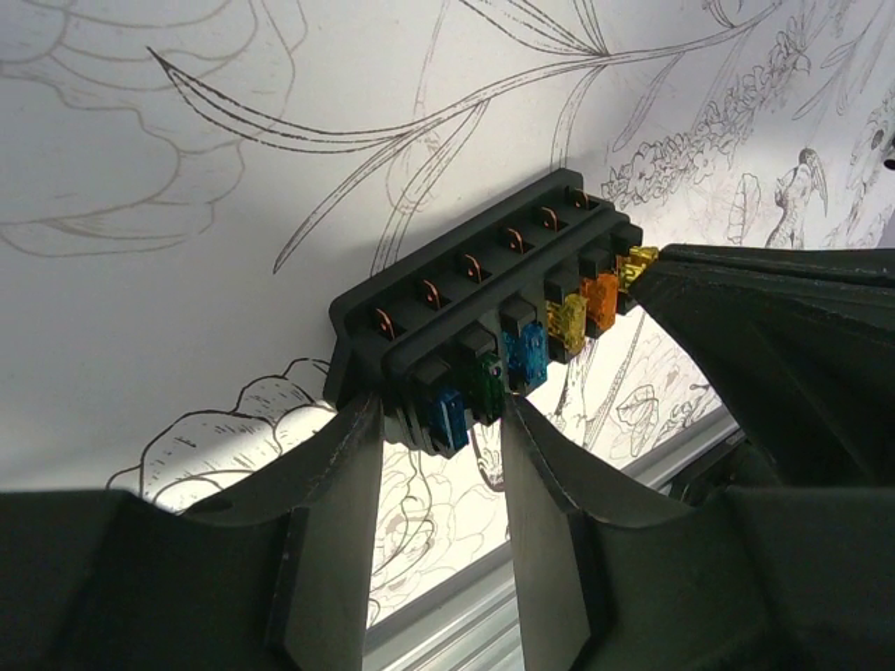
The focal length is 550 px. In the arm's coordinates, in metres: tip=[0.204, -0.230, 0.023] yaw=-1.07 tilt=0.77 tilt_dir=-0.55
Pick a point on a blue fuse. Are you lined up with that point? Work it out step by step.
Blue fuse: at (445, 411)
Where the gripper would land if it went straight down: (425, 403)
Offset right in the picture ≈ -0.005 m, after correcting for the viewing angle (in raw pixels, the point is right of the landing spot)
Offset up in the picture ≈ 0.009 m
Picture right, in the arm's axes = (cos(yaw), sin(yaw)) = (cos(-1.07), sin(-1.07)) = (0.480, -0.877)
Picture up, in the arm's axes = (-sin(yaw), cos(yaw)) = (0.877, 0.480)
Move = offset right × picture right + offset up × picture up = -0.005 × (0.480, -0.877) + 0.009 × (0.877, 0.480) = (0.005, 0.009) m
Goal = tip + move = (0.204, -0.230) + (0.005, 0.009) = (0.209, -0.221) m
Length of the move = √(0.005² + 0.009²) = 0.010 m
Lined up (within 0.02 m)? 0.010 < 0.02, so yes
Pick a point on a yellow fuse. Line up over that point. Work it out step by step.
Yellow fuse: at (567, 320)
Where the gripper would land if it went straight down: (425, 403)
Offset right in the picture ≈ 0.040 m
Offset up in the picture ≈ 0.018 m
Picture right, in the arm's axes = (cos(yaw), sin(yaw)) = (cos(-1.07), sin(-1.07)) = (0.480, -0.877)
Picture up, in the arm's axes = (-sin(yaw), cos(yaw)) = (0.877, 0.480)
Move = offset right × picture right + offset up × picture up = 0.040 × (0.480, -0.877) + 0.018 × (0.877, 0.480) = (0.035, -0.026) m
Goal = tip + move = (0.204, -0.230) + (0.035, -0.026) = (0.239, -0.256) m
Length of the move = √(0.035² + (-0.026)²) = 0.044 m
Lined up before moving (within 0.02 m)? 0.044 ≥ 0.02, so no
